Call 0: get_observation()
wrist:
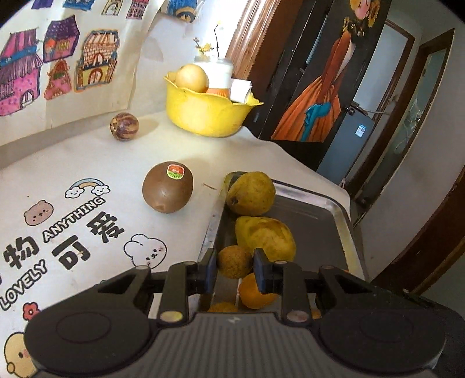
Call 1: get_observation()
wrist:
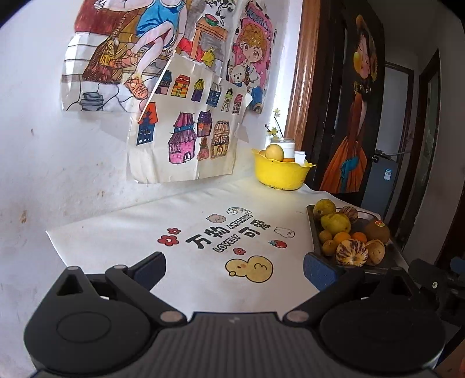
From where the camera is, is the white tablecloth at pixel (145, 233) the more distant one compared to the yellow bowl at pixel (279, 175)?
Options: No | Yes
No
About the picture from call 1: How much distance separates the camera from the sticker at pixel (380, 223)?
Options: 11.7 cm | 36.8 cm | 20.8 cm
36.8 cm
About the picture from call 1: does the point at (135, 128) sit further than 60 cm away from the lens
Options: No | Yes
No
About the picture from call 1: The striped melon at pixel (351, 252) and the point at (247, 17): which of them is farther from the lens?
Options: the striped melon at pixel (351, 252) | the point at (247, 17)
the point at (247, 17)
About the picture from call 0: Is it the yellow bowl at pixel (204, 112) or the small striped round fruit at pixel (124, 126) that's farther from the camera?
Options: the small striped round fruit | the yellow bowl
the yellow bowl
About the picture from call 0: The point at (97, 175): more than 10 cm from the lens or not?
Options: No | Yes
Yes
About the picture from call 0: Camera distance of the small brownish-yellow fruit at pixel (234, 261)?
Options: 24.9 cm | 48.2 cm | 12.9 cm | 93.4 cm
12.9 cm
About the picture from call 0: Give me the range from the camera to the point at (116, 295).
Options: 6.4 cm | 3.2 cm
6.4 cm
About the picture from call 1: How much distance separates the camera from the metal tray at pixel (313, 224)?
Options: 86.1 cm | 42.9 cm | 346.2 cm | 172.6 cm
42.9 cm
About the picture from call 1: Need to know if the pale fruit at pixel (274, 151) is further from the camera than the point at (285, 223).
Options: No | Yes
Yes
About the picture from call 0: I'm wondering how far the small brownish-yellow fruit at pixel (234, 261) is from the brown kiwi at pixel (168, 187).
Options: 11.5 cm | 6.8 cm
11.5 cm
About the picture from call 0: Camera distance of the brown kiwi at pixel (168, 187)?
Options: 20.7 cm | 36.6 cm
20.7 cm
